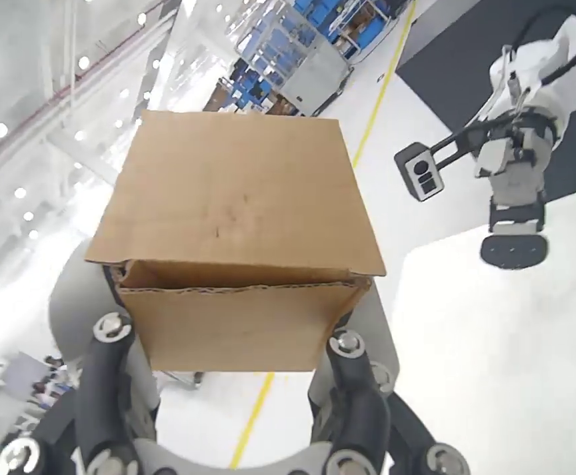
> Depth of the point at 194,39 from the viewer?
around 7.17 m
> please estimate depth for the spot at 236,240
around 0.09 m
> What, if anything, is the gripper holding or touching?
The gripper is holding a brown cardboard box between its fingers.
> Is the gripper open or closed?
The gripper's fingers are spread apart, closed only as far as the sides of the box between them.
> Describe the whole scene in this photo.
A brown cardboard box with a lifted flap is held between two gripper fingers in a large, bright indoor space. Yellow lines run along the pale floor, and shelving with blue items stands in the background. On the right are a white surface, a dark floor area and another piece of white and black robotic equipment.
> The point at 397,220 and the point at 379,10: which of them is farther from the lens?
the point at 379,10
